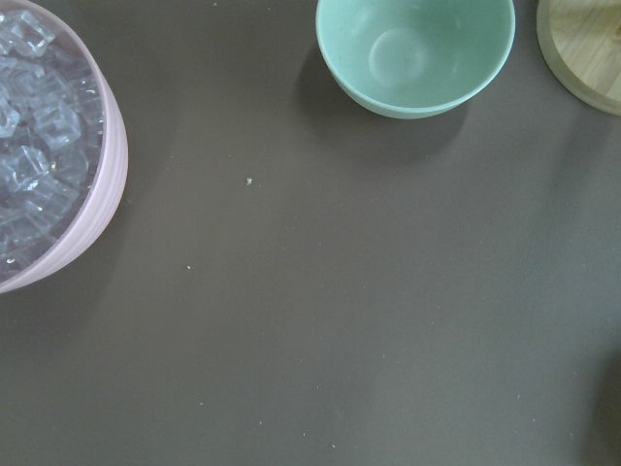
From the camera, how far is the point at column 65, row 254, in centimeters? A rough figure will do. 27 cm
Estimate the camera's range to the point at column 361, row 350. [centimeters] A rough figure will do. 33 cm
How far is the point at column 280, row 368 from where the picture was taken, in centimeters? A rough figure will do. 33 cm
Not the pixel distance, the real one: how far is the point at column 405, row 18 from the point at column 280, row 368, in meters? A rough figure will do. 0.29 m
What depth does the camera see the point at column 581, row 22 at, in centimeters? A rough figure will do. 35 cm
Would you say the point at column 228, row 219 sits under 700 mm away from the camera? Yes
